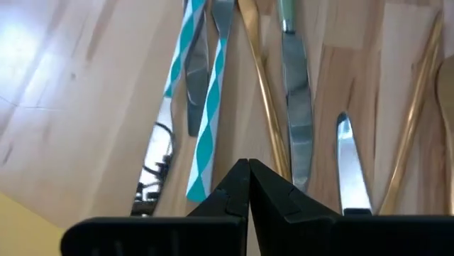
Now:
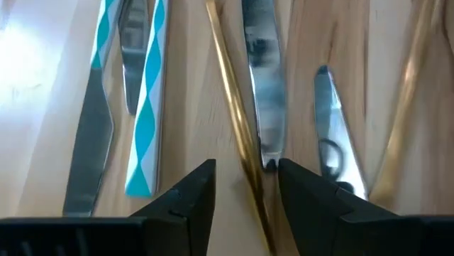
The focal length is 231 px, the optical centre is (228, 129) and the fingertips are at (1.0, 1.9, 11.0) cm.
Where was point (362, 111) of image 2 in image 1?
[372, 151]
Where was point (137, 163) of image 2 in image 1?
[198, 176]
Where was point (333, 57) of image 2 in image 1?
[350, 107]
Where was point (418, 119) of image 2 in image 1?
[415, 161]
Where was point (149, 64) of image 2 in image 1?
[210, 100]
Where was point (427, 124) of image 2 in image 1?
[421, 167]
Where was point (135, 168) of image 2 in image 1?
[196, 179]
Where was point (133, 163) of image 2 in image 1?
[194, 176]
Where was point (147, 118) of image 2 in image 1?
[207, 142]
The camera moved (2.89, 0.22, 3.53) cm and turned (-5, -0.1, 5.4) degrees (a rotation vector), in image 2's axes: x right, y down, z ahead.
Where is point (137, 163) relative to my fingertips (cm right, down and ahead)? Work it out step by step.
In image 1: (198, 176)
Lens distortion: small
With the camera's turn undone = (198, 176) rotated by (5, 0.1, -5.4) degrees = (202, 158)
Parallax in x = 202 - 137 = 65 px
Pixels from centre = 202 - 228 = -26 px
Depth = (focal length * move right - pixels from centre * move ahead) / parallax = (231 * 2.89 - (-26) * 3.53) / 65 = (667.59 - (-91.78)) / 65 = 759.37 / 65 = 11.7 cm
Right of the camera = (x - centre x) * depth / focal length = (137 - 228) * 11.7 / 231 = -4.6 cm
Down from the camera = (y - centre y) * depth / focal length = (163 - 129) * 11.7 / 231 = 1.7 cm
From the fingertips = (right, down, depth) - fingertips = (-4.6, 1.7, 11.7) - (1.0, 1.9, 11.0) = (-5.6, -0.2, 0.7) cm
Between the fingers? no
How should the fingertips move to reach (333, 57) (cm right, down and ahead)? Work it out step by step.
In image 1: (350, 107)
Lens distortion: small
With the camera's turn undone = (350, 107) rotated by (5, 0.1, -5.4) degrees = (349, 75)
Parallax in y = 75 - 57 = 18 px
Pixels from centre = 75 - 129 = -54 px
Depth = (focal length * move down - pixels from centre * move ahead) / parallax = (231 * 0.22 - (-54) * 3.53) / 18 = (50.82 - (-190.62)) / 18 = 241.44 / 18 = 13.4 cm
Right of the camera = (x - centre x) * depth / focal length = (333 - 228) * 13.4 / 231 = 6.1 cm
Down from the camera = (y - centre y) * depth / focal length = (57 - 129) * 13.4 / 231 = -4.2 cm
From the fingertips = (right, down, depth) - fingertips = (6.1, -4.2, 13.4) - (1.0, 1.9, 11.0) = (5.1, -6.1, 2.4) cm
Between the fingers? no
